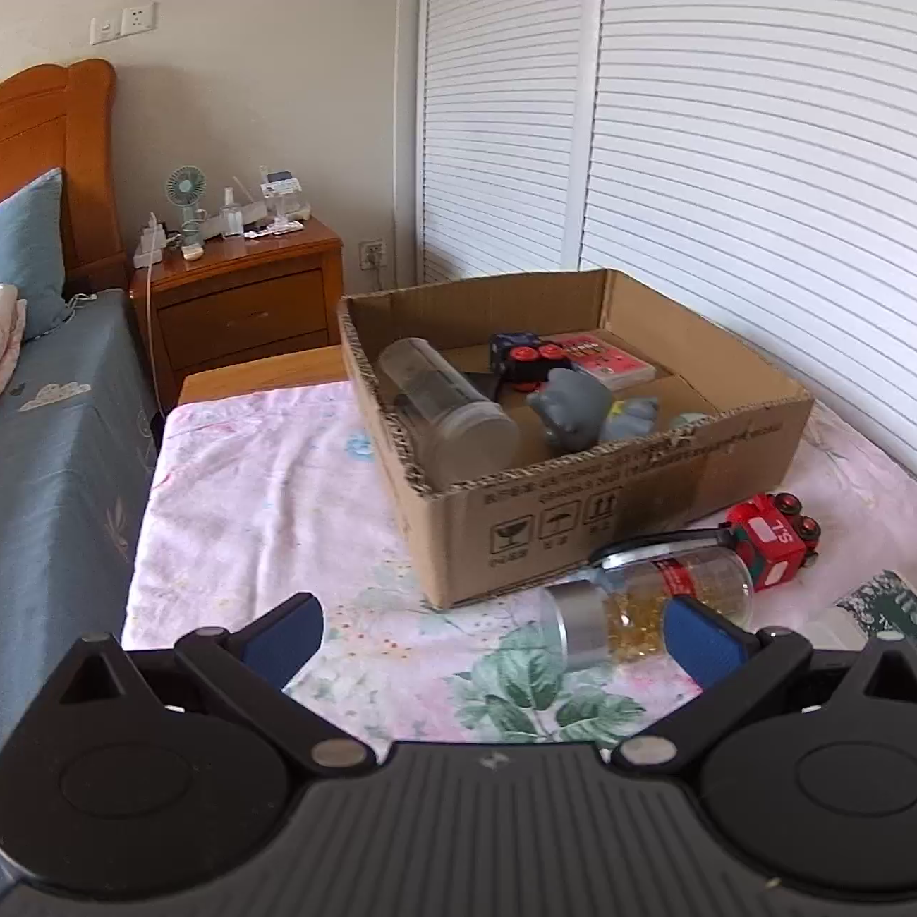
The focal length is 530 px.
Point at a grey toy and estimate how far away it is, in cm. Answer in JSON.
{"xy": [571, 405], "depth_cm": 29.3}
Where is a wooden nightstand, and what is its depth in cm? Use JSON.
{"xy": [254, 298], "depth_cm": 98.7}
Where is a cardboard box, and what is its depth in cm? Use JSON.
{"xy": [528, 523], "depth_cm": 23.0}
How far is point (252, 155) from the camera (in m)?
1.092
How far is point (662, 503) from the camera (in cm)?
26.7
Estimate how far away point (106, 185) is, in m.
0.800
